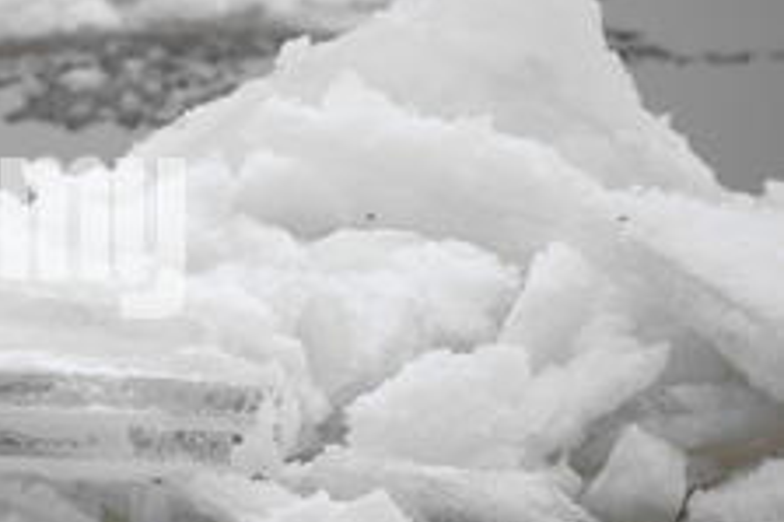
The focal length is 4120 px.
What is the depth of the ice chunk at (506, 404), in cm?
373.4
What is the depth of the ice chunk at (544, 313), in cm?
385.9
